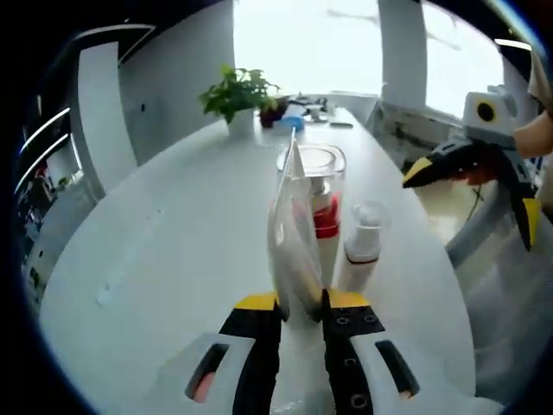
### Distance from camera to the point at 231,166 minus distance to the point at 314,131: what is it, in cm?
about -24.0 cm

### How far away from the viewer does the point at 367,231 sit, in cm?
about 12.2 cm

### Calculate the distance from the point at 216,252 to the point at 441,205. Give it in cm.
about 205.5 cm

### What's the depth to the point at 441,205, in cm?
about 145.9 cm

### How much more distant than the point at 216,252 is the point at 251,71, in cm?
about 41.6 cm

